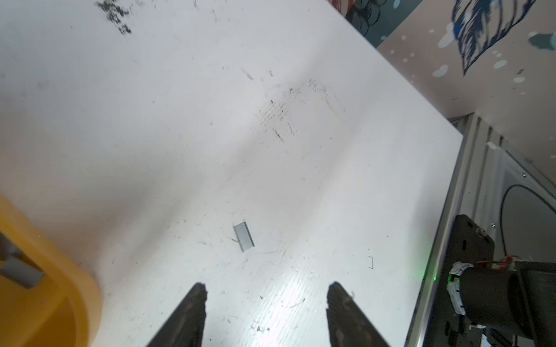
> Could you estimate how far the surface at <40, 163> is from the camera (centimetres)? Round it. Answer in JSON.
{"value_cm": 18}
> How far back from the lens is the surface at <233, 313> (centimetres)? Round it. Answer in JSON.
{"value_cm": 21}
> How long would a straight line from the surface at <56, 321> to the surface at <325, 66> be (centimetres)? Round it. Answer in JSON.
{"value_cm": 39}
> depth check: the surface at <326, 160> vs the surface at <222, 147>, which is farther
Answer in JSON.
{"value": "surface at <326, 160>"}
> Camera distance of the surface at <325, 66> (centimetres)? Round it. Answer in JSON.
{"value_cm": 34}
